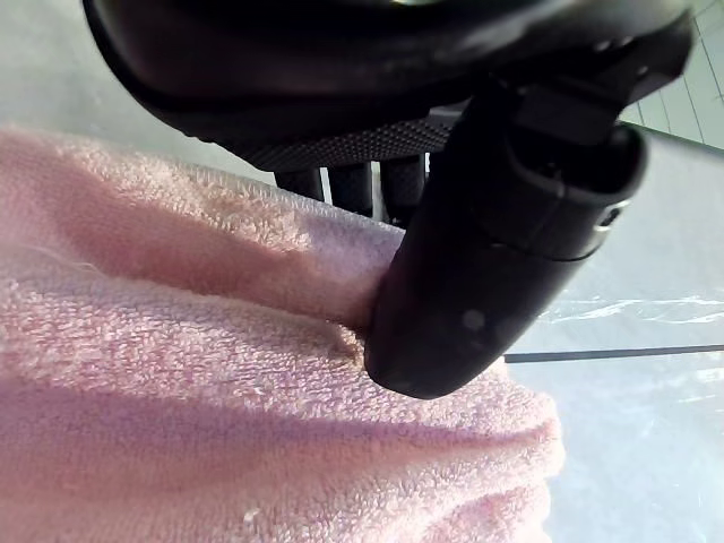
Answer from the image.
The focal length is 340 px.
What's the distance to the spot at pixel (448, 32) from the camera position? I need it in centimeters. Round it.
about 4 centimeters
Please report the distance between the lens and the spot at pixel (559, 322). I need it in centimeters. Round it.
about 26 centimeters
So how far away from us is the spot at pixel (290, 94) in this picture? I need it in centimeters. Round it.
about 5 centimeters
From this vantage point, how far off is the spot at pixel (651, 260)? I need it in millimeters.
about 320 millimeters
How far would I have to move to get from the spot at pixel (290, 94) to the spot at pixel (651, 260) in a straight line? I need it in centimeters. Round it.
about 38 centimeters
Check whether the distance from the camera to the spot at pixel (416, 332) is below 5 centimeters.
no
